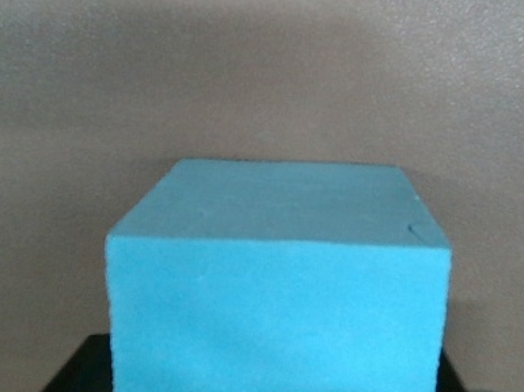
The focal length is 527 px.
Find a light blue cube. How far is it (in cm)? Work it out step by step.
Pixel: (277, 299)
Edge pixels: (110, 316), (446, 316)
Size in the image = 446 - 110 = 336 px
Real size ≈ 6.0 cm
Depth = focal length * real size / size in the image = 527 * 6.0 / 336 = 9.4 cm
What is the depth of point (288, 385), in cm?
9.7
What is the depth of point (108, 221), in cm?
15.3
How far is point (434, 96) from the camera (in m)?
0.143
